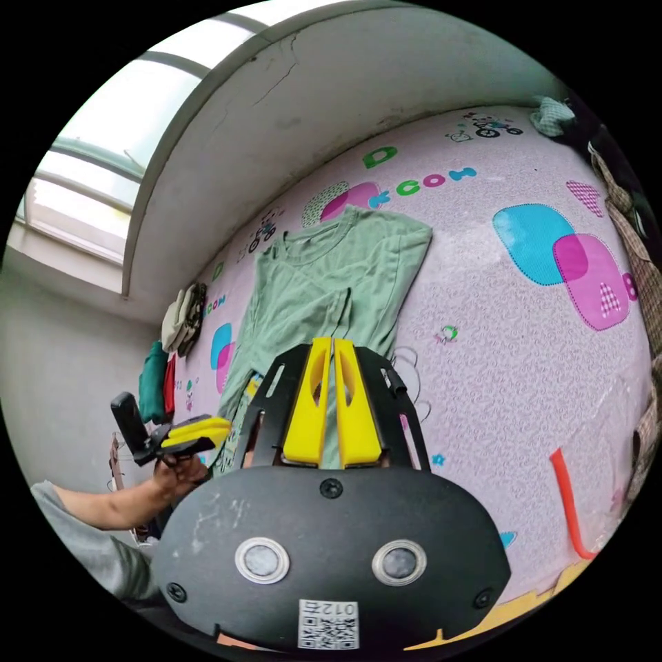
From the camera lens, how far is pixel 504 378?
0.513ft

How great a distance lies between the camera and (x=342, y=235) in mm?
335

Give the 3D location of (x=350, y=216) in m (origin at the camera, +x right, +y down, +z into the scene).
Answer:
(0.033, -0.226, 0.323)

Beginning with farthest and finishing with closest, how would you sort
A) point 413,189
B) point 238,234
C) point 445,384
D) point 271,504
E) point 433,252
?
1. point 238,234
2. point 413,189
3. point 433,252
4. point 445,384
5. point 271,504

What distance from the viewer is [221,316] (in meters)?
0.574

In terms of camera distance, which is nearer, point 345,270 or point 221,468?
point 345,270

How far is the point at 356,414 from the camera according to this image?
72 mm

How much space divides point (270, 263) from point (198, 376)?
1.593 feet

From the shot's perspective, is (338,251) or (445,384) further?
(338,251)

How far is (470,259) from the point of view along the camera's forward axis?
202mm

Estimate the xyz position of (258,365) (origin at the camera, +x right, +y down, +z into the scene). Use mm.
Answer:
(-154, 58, 379)

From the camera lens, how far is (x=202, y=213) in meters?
0.590

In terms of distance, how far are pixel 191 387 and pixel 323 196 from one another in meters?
0.803

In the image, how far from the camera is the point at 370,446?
6.1cm

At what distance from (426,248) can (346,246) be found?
145 millimetres

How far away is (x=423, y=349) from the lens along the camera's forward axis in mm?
217

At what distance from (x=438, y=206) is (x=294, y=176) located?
537 millimetres

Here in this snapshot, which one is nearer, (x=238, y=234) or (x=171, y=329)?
(x=171, y=329)

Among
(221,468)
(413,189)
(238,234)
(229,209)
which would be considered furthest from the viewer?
(238,234)

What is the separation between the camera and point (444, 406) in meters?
0.188

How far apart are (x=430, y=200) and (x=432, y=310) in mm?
201

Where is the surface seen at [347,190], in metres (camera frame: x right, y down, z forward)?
(0.033, -0.340, 0.376)

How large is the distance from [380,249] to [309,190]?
0.399 metres
